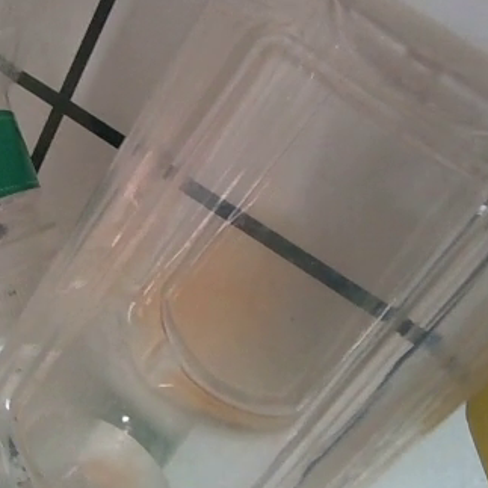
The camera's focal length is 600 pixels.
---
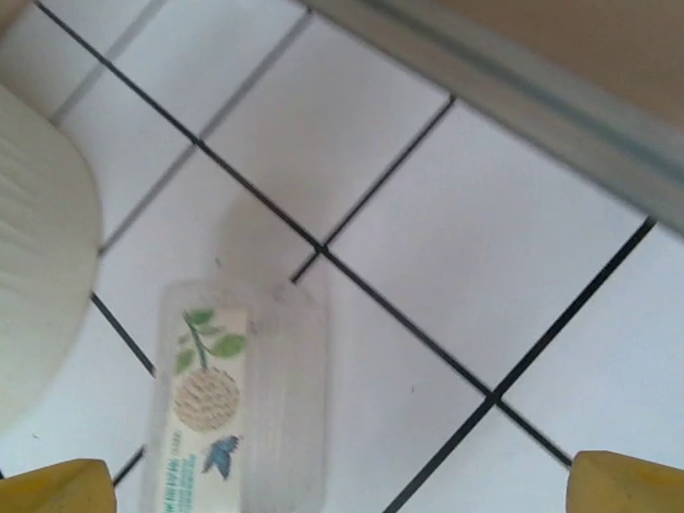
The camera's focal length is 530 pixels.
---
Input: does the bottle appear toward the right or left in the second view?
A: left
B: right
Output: A
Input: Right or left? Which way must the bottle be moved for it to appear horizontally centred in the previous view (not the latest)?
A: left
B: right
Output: A
